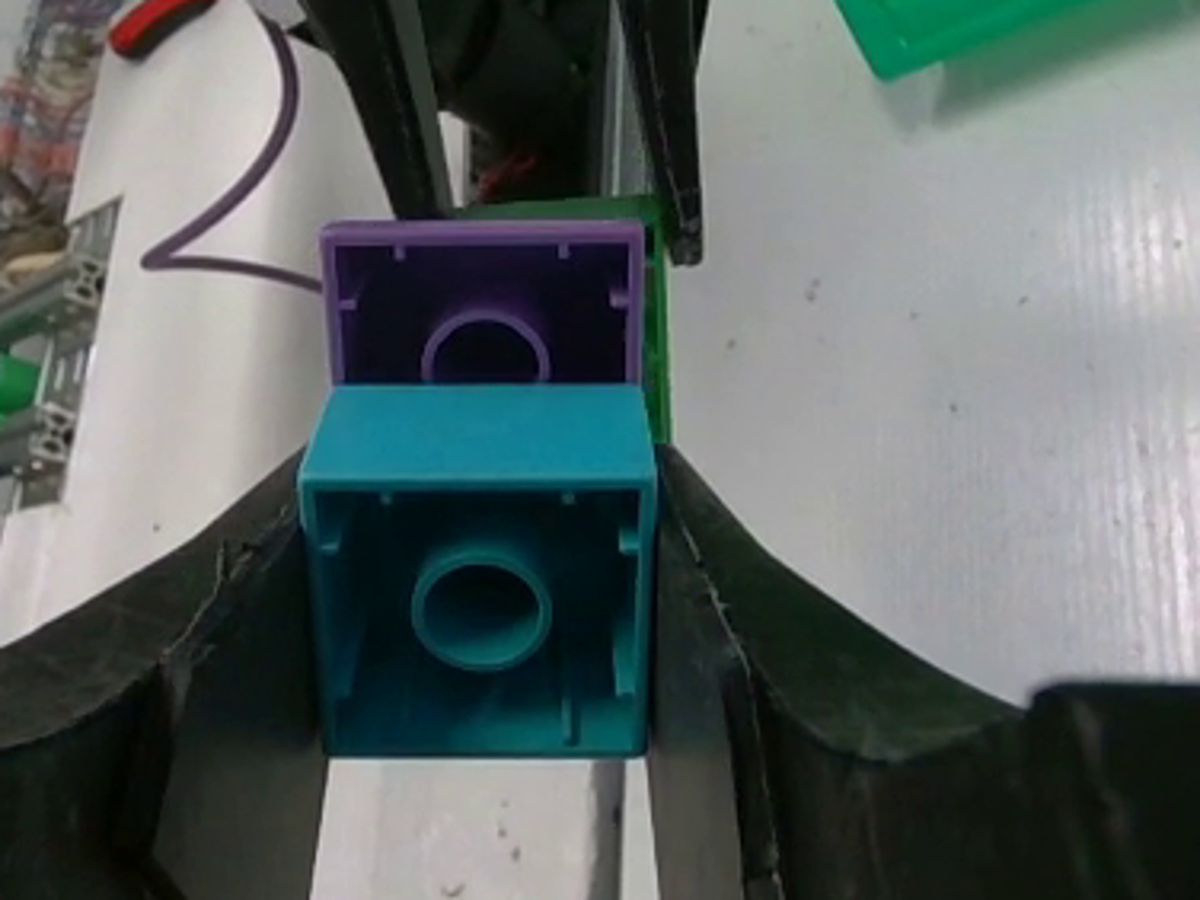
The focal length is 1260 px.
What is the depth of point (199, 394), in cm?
79.3
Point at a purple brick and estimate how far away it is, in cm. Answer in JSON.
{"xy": [438, 301], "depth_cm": 12.7}
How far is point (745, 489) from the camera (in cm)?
47.2
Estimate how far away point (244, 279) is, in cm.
80.2
